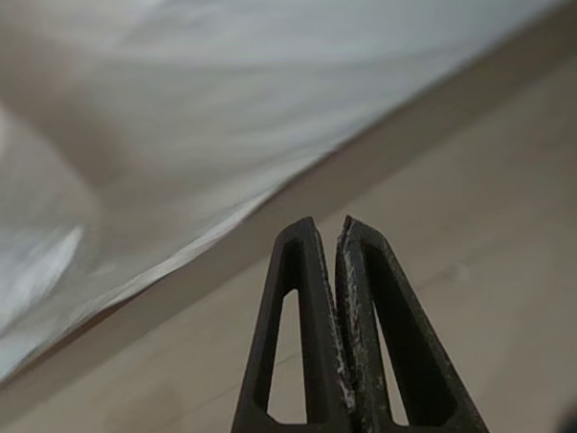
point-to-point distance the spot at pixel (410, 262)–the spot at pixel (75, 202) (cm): 52.4
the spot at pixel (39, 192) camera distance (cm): 20.7
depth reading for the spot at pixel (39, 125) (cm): 28.2
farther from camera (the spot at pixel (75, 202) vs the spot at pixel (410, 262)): spot at pixel (410, 262)
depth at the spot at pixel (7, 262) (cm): 21.6
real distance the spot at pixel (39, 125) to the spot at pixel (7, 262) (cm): 8.8
